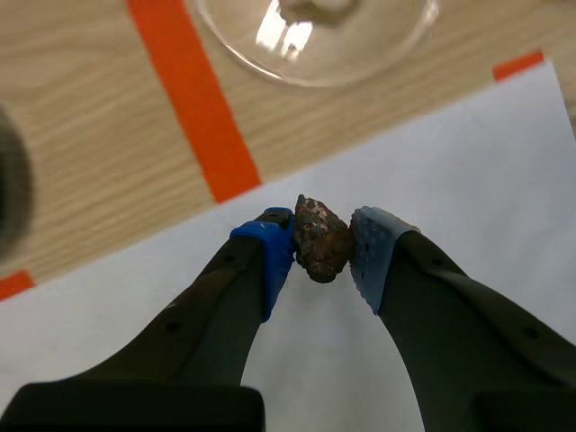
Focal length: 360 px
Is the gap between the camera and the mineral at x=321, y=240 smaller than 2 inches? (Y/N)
N
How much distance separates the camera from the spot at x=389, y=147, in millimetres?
135 millimetres
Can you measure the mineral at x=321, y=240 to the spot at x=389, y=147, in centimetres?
4.4 centimetres
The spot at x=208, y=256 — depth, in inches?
5.5 inches
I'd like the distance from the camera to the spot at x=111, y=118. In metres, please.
0.133 metres
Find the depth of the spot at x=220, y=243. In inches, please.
5.5 inches
